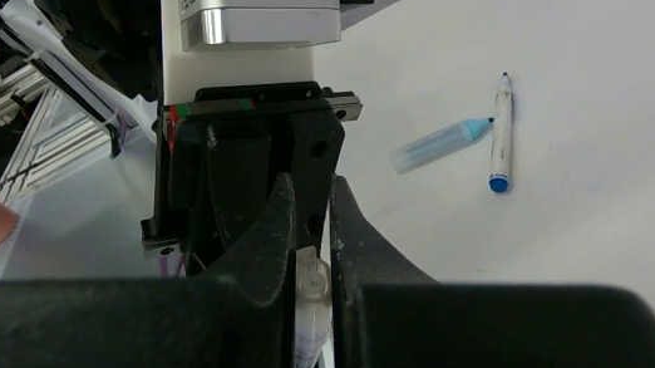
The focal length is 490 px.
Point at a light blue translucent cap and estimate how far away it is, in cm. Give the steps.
Pixel: (453, 138)
Edge pixels: (393, 164), (492, 121)
Apparent size = sqrt((492 - 393)**2 + (164 - 121)**2) = 108 px
Real size ~ 10.0 cm
Depth = focal length * real size / apparent size = 490 * 10.0 / 108 = 45.4 cm
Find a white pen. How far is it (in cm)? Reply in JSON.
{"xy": [503, 117], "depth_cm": 44.4}
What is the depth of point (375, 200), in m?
0.46
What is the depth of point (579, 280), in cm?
33.1
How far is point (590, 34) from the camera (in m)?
0.48
